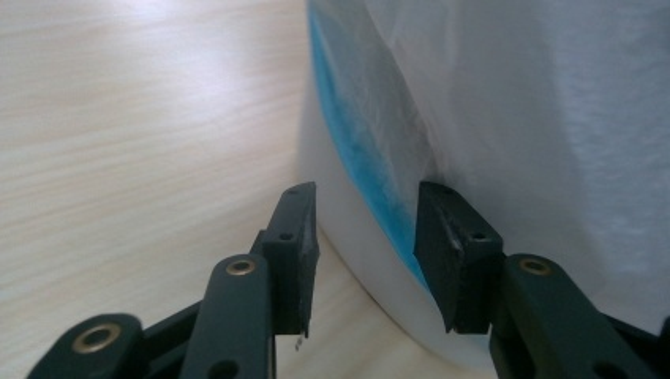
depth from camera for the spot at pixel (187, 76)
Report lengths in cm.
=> 25.5
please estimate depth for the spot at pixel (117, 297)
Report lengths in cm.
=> 15.1
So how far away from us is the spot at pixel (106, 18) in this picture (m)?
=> 0.278
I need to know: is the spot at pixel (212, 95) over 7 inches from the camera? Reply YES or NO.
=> YES
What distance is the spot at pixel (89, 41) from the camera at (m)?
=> 0.255
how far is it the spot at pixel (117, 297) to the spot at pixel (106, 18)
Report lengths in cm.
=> 24.5
